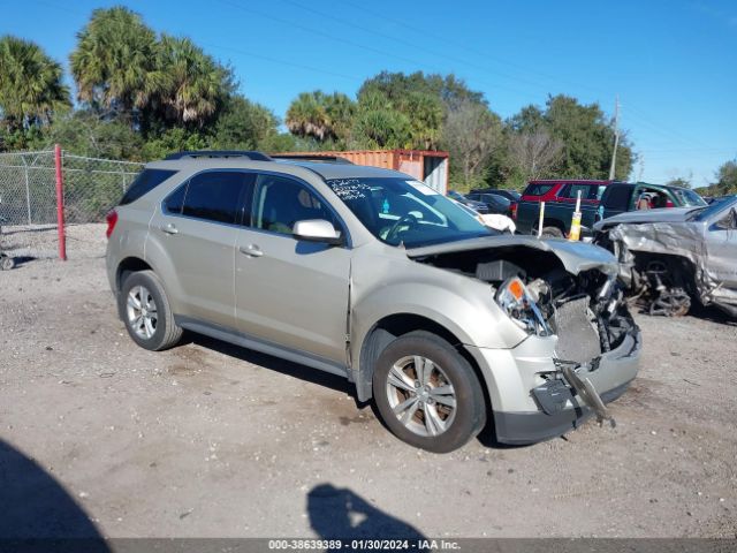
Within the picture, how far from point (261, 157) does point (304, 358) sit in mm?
1824

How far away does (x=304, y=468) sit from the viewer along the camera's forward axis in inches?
153

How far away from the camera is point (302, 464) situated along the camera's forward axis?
12.9 ft

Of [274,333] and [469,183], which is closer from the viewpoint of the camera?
[274,333]

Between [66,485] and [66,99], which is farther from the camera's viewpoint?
[66,99]

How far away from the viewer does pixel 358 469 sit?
389 centimetres

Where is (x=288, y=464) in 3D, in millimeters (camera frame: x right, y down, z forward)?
(-501, 1179, 3934)

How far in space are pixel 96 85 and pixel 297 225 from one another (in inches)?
919

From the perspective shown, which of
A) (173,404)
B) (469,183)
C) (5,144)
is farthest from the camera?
(469,183)

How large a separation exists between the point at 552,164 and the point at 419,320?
159 feet

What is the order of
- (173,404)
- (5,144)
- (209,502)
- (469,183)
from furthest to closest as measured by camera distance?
1. (469,183)
2. (5,144)
3. (173,404)
4. (209,502)

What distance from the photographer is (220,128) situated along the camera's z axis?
28391 mm

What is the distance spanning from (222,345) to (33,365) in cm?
169

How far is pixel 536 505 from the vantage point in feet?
11.7

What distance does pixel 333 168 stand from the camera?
5.12m

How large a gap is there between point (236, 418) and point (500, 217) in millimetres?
2987

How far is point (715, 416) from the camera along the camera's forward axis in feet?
16.1

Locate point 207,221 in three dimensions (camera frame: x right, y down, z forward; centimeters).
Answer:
(-137, -47, 534)

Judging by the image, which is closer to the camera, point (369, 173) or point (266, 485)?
point (266, 485)

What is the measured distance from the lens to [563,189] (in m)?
15.1

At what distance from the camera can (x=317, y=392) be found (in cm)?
516

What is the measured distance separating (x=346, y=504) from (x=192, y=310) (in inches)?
103

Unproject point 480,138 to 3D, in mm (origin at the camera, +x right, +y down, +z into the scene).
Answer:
(8487, -10402, 47469)
